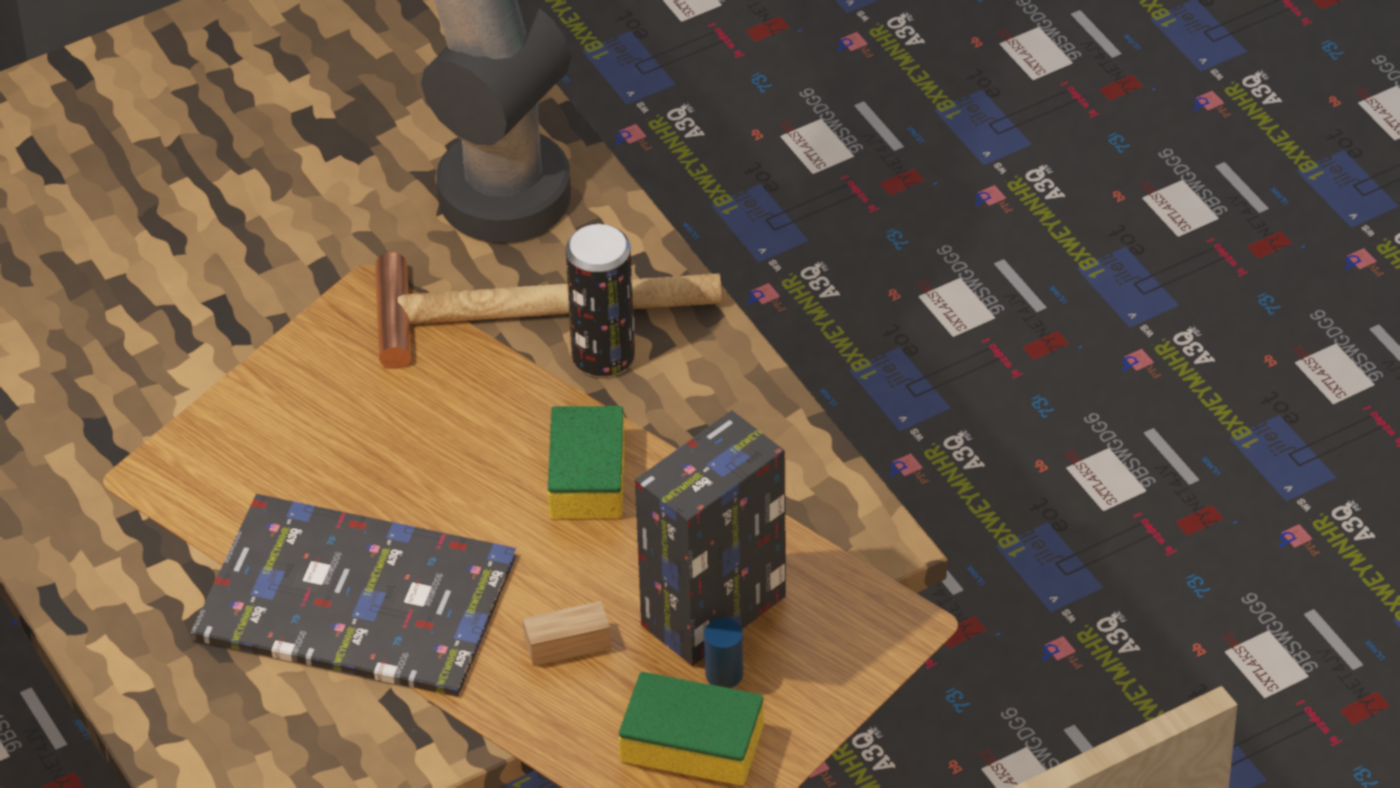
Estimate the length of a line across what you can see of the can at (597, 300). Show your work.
Physical span: about 5.2 cm
Edge pixels: (568, 302), (632, 299)
Span in the image = sqrt((632 - 568)^2 + (302 - 299)^2) = 64 px
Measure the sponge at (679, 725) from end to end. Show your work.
Physical span: about 10.4 cm
Edge pixels: (625, 714), (757, 741)
Span in the image = sqrt((757 - 625)^2 + (741 - 714)^2) = 135 px
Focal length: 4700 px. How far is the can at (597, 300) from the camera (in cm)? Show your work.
Distance from the camera = focal length * physical span / span in the image = 4700 * 5.2 / 64 = 381.9 cm
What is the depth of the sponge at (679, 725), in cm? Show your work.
Distance from the camera = focal length * physical span / span in the image = 4700 * 10.4 / 135 = 362.1 cm
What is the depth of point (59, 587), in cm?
375.2
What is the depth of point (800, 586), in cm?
373.7
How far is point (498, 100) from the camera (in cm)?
387.4
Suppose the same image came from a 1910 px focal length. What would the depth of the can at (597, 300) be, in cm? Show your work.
Distance from the camera = focal length * physical span / span in the image = 1910 * 5.2 / 64 = 155.2 cm
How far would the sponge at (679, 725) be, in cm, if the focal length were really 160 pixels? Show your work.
Distance from the camera = focal length * physical span / span in the image = 160 * 10.4 / 135 = 12.3 cm
